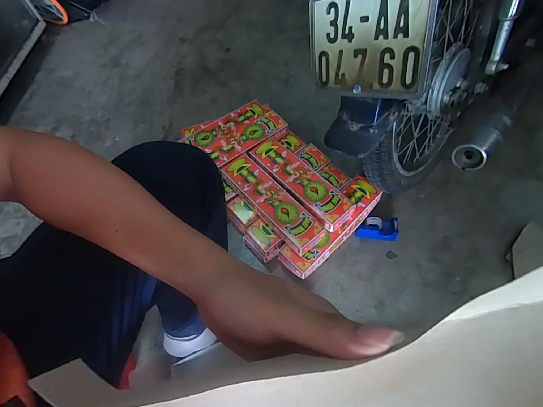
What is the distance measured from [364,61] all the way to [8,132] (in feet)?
1.474

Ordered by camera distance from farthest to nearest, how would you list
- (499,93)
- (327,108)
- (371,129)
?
(327,108)
(499,93)
(371,129)

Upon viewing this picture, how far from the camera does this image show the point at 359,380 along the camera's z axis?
0.157 metres

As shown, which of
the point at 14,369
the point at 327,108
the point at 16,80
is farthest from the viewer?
the point at 16,80

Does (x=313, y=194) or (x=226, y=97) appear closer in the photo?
(x=313, y=194)

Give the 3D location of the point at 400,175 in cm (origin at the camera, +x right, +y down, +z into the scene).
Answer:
(31.1, -6.9, 69.5)

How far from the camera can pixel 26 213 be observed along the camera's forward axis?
2.925 feet

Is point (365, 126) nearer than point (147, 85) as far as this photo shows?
Yes

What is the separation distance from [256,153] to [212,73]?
58.2cm

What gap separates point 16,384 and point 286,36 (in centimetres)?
146.1

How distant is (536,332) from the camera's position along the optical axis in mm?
146

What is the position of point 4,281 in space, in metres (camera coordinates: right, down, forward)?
(-0.327, 0.095, 0.352)

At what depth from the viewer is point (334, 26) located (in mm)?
452

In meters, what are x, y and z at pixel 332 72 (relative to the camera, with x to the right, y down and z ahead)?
(0.103, -0.219, 0.481)

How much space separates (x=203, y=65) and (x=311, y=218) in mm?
886

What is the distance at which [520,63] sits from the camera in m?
0.741

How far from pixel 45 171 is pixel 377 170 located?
564 millimetres

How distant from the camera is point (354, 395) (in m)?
0.155

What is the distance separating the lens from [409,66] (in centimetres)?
39.6

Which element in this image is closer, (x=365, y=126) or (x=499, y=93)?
(x=365, y=126)

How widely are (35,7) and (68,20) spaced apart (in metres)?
0.119

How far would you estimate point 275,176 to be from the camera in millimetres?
761

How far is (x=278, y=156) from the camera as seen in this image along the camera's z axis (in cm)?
79.1
